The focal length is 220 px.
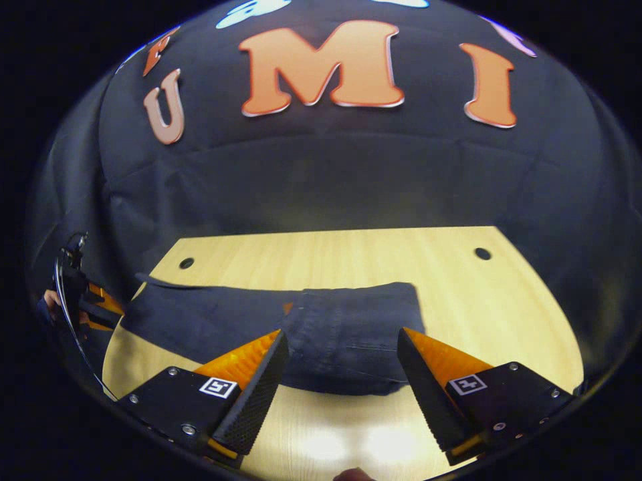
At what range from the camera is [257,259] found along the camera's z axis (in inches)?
22.13

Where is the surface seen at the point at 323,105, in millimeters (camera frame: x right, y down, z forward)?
(-2, -342, 390)

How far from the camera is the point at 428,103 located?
0.344m

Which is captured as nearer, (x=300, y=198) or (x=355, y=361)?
(x=355, y=361)

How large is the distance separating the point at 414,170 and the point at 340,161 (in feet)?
0.618

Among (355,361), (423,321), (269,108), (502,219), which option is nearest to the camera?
(355,361)

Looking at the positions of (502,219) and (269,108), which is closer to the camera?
(269,108)

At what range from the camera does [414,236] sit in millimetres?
581

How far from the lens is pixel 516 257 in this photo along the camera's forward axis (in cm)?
44.1

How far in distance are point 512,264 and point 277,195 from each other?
2.343ft

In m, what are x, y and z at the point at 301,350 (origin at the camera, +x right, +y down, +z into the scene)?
(-0.033, 0.195, 0.295)

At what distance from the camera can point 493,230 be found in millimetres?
565

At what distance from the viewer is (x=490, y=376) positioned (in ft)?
0.179

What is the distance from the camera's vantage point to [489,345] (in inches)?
9.96

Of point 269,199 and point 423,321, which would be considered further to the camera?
point 269,199

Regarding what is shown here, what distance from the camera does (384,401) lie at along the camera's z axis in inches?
8.46

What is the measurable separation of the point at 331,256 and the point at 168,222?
660 mm

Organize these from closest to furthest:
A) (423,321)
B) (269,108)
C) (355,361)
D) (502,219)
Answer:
(355,361) → (423,321) → (269,108) → (502,219)

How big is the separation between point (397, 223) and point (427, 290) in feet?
0.888

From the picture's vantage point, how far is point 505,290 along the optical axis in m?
0.355

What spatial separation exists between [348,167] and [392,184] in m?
0.124

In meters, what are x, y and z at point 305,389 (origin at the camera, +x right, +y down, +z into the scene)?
(-0.029, 0.252, 0.246)

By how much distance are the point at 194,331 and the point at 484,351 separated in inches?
21.42
